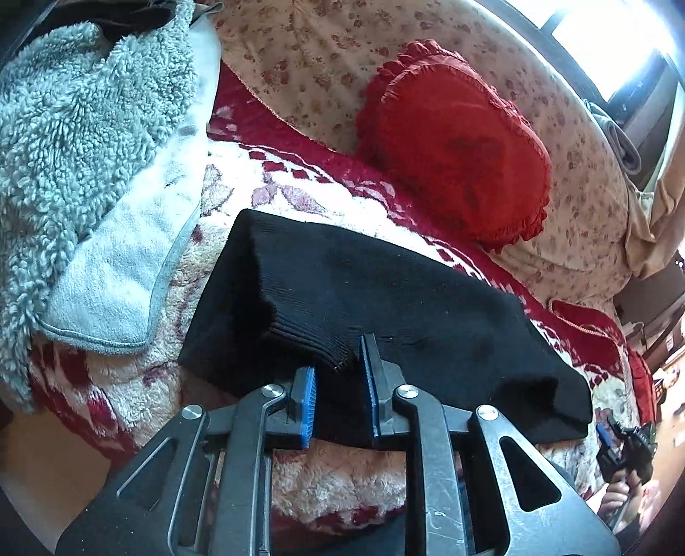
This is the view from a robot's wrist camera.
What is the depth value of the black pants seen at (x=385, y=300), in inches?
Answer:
~6.4 in
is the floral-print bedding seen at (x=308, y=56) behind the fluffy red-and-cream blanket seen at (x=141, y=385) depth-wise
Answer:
yep
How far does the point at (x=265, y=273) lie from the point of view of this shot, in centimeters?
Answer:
~13.2 cm
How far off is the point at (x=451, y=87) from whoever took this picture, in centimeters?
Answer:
~31.3 cm
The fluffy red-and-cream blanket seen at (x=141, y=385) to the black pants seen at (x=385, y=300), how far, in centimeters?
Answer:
~16.3 cm
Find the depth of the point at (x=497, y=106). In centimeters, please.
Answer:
~31.5 cm
